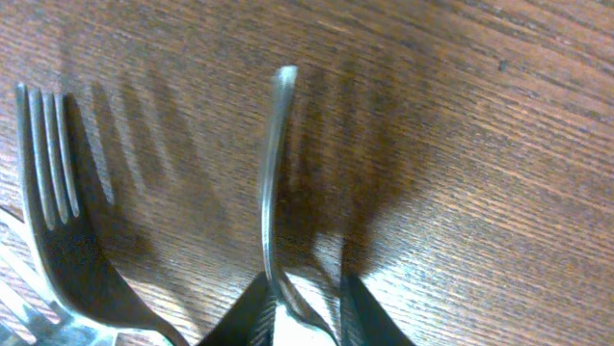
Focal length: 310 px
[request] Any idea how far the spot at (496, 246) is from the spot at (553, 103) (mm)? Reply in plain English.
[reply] About 44 mm apart.
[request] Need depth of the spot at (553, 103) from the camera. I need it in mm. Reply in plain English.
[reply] 86 mm from the camera.
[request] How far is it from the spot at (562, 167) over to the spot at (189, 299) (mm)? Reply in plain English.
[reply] Best guess: 120 mm.
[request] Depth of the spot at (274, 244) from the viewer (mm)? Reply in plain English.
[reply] Estimated at 95 mm.
